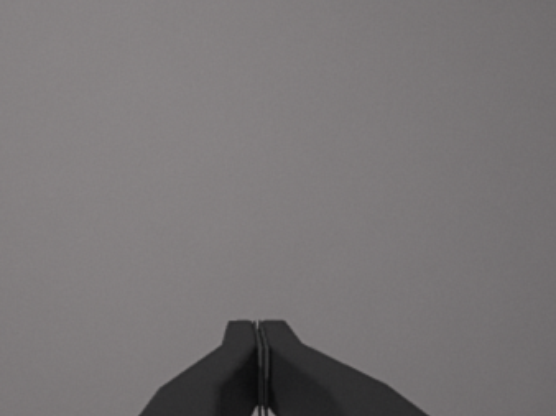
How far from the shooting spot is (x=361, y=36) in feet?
0.53

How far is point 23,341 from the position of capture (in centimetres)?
15.9

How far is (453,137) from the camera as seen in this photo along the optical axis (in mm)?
166

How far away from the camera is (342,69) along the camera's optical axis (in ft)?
0.53

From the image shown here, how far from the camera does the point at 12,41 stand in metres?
0.15

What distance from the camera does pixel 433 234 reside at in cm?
16.8

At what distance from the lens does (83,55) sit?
0.15 m

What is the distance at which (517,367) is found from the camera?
0.17 metres

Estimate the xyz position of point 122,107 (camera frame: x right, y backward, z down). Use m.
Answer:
(-0.054, -0.156, -0.034)

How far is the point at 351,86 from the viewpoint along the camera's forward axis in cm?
16.2
